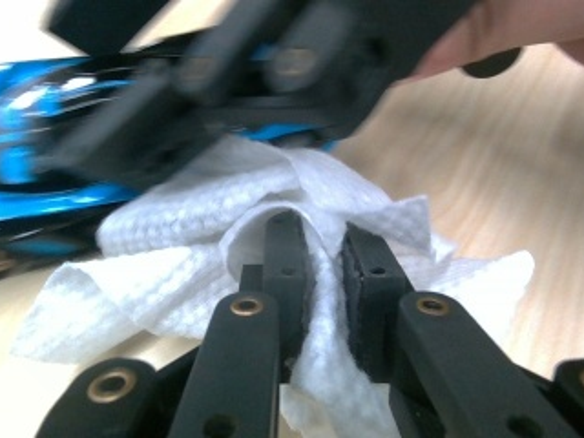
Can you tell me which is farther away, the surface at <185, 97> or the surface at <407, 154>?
surface at <407, 154>

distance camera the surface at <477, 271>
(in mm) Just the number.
89

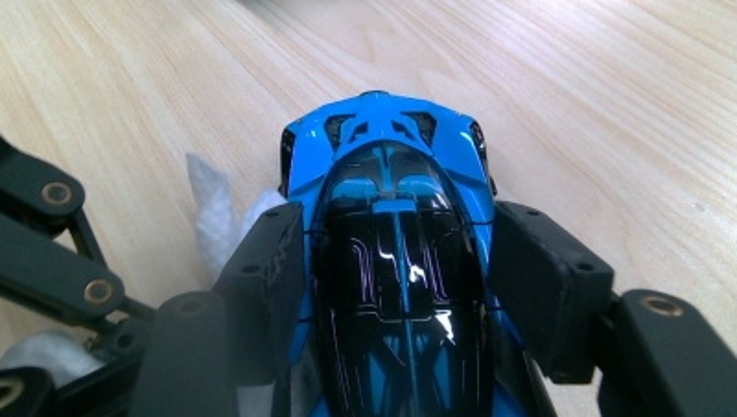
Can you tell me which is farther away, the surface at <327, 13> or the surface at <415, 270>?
surface at <327, 13>

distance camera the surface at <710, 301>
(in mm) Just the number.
128

